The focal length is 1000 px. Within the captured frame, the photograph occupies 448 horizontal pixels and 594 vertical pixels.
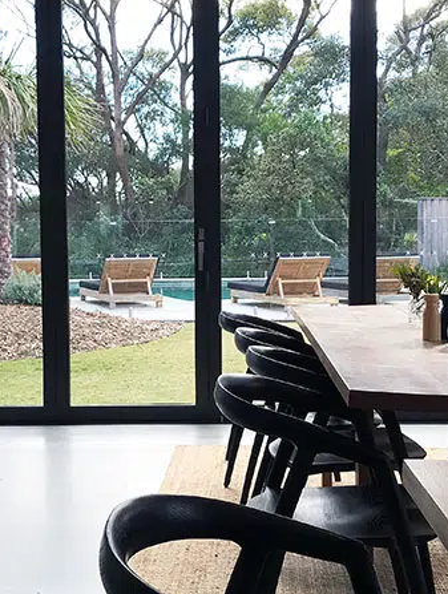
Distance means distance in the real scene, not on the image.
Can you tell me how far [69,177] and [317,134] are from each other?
5.56 ft

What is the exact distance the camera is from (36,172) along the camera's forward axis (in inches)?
264

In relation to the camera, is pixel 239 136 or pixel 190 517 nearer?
pixel 190 517

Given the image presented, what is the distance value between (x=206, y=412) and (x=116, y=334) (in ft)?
2.67

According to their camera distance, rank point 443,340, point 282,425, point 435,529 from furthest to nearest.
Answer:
point 443,340 > point 282,425 > point 435,529

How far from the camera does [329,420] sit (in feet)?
14.1

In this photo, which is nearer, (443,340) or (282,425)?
(282,425)

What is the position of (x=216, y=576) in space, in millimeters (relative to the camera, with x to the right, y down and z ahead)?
(-30, 1026, 3647)

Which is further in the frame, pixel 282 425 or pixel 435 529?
pixel 282 425

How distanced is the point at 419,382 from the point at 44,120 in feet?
14.5

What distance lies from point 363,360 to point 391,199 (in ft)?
11.9

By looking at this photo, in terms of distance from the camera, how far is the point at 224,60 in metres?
6.67

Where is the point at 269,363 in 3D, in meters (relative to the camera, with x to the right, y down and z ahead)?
(0.15, 0.22, 3.24)

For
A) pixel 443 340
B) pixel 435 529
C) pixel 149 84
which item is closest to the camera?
pixel 435 529

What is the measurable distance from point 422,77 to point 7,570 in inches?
174

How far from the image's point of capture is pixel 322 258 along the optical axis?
6.80 meters

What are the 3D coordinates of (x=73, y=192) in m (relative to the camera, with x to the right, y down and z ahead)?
(-1.02, -0.71, 6.73)

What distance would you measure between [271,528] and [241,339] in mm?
2467

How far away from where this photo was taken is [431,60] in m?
6.69

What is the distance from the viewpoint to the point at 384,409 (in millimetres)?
2718

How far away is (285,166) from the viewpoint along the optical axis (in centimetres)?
673

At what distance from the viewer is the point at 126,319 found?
6767 mm

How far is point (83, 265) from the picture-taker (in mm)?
6772
